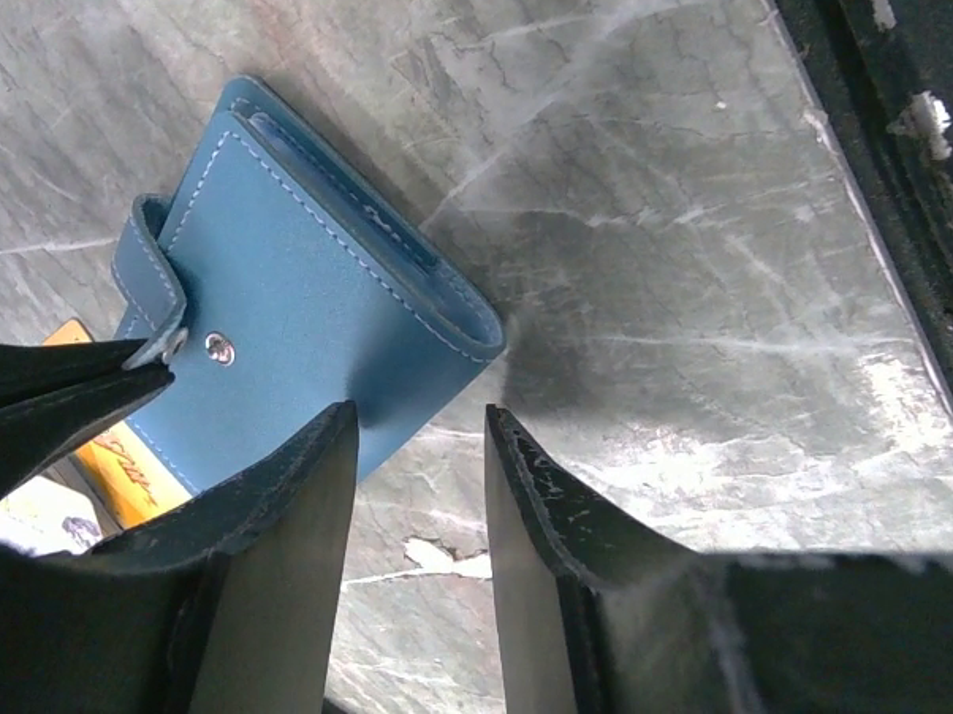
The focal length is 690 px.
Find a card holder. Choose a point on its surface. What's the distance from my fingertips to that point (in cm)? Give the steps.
Where the fingertips would meet: pixel (419, 418), depth ≈ 14.9 cm
Card holder: pixel (303, 309), depth ≈ 14.5 cm
Ahead = object depth - fingertip depth = 14.5 - 14.9 = -0.4 cm
Right of the fingertips ≈ -2.5 cm
Down from the fingertips ≈ -2.4 cm
Distance = sqrt(ahead^2 + right^2 + down^2) = sqrt((-0.4)^2 + (-2.5)^2 + (-2.4)^2) = 3.5 cm
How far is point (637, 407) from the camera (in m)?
0.141
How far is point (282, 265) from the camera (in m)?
0.142
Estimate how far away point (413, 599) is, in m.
0.202
